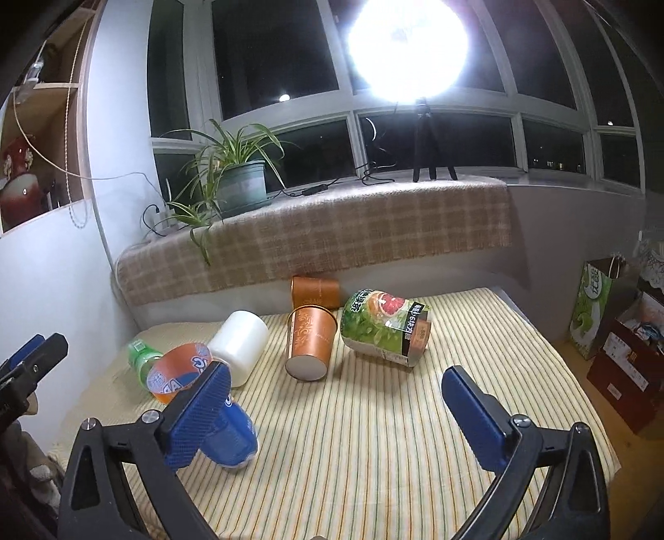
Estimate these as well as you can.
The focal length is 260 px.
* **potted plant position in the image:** 236,182
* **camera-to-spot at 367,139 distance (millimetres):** 1138
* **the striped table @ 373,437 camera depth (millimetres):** 239
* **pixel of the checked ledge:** 332,237
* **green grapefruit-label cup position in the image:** 384,328
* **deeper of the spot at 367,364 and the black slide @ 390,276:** not in this picture
